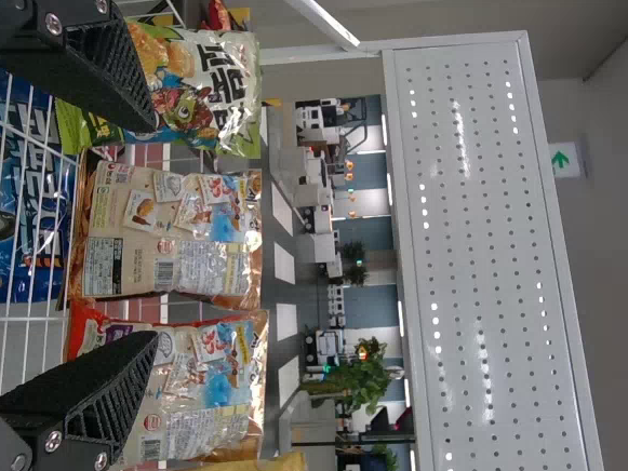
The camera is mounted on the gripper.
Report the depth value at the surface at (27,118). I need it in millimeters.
453 millimeters
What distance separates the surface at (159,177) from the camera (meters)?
0.448 meters
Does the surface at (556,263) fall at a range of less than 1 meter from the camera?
yes
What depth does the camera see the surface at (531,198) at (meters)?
0.503 meters
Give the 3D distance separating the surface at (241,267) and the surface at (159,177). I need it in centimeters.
13.1 centimeters
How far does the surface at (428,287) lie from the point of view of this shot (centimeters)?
49.3 centimeters
